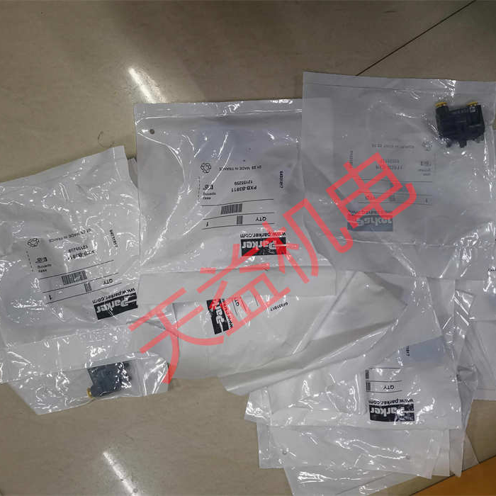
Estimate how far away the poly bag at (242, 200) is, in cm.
39.0
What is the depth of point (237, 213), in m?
0.38
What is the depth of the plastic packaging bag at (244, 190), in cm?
39.0
